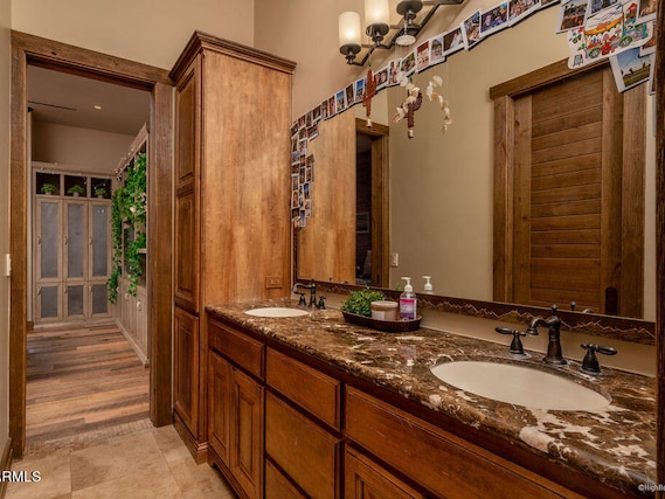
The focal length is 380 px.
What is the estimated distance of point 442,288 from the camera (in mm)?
1557

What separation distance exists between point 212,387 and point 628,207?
2045 mm

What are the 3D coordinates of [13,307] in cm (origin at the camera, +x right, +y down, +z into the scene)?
(-190, 35, 224)

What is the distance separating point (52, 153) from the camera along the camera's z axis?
18.9 ft

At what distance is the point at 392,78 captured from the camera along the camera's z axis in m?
1.82

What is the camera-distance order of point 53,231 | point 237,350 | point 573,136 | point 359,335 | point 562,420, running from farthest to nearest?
point 53,231, point 237,350, point 359,335, point 573,136, point 562,420

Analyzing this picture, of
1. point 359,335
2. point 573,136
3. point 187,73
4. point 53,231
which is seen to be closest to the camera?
point 573,136

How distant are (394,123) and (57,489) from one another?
2540 mm

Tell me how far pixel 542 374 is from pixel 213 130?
2.07m

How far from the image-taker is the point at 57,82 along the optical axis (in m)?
4.35

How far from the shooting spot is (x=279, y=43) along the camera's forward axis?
110 inches

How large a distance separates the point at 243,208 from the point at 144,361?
253 cm

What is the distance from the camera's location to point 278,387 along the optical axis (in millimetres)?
1506

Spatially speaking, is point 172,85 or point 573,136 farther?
point 172,85

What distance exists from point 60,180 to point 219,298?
16.5ft

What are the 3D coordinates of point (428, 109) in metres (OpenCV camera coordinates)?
(0.41, -0.60, 1.63)

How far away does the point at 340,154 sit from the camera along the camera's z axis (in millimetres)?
2134

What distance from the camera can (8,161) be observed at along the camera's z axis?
7.21 feet

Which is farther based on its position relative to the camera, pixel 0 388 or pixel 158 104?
pixel 158 104

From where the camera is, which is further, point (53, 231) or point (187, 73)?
point (53, 231)

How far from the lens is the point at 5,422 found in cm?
212

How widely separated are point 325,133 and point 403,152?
2.27ft

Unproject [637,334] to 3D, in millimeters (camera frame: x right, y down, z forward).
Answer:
(813, 228, 1036)
